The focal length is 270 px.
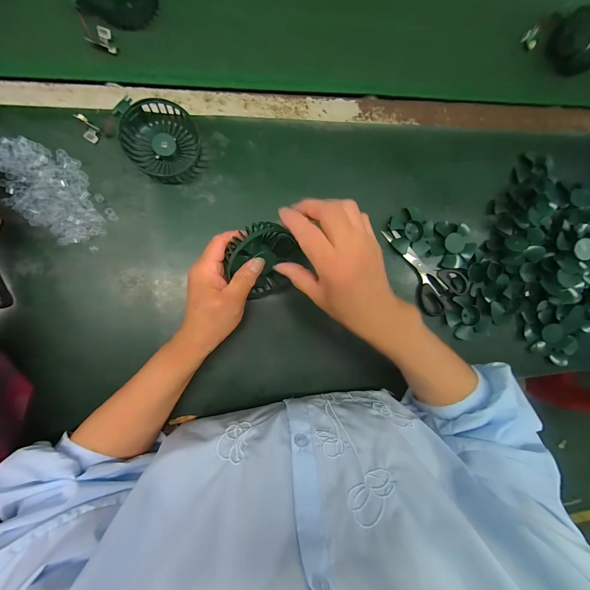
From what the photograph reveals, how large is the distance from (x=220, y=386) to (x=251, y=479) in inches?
6.52

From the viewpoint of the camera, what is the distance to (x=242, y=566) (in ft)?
0.593

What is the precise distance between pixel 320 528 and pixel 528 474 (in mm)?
198

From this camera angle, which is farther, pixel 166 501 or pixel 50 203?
pixel 50 203

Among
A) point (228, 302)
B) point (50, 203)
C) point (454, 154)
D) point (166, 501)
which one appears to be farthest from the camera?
point (454, 154)

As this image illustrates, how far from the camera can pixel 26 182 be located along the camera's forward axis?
319 millimetres

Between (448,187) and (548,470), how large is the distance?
372mm

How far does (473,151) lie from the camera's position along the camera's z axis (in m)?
0.397

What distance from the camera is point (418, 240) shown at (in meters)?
0.405

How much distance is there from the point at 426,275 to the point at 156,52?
19.16 inches

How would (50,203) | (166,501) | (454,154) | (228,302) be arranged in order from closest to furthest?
(166,501)
(228,302)
(50,203)
(454,154)

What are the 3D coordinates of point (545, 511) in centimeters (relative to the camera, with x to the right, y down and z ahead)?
(21.1, 18.2, 22.4)

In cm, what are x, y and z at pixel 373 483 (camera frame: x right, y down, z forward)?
(6.6, 15.9, 22.4)

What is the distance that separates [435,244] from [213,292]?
334mm

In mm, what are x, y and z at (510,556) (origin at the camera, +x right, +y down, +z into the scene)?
(150, 182, 185)

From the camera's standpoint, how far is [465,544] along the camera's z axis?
0.187m

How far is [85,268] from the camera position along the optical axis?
33.8 centimetres

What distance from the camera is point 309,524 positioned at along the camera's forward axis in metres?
0.205

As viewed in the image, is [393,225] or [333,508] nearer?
[333,508]

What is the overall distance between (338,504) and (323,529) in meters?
0.021

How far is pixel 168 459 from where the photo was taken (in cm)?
24.1

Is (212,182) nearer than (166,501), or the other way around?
(166,501)

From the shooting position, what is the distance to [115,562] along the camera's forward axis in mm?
177
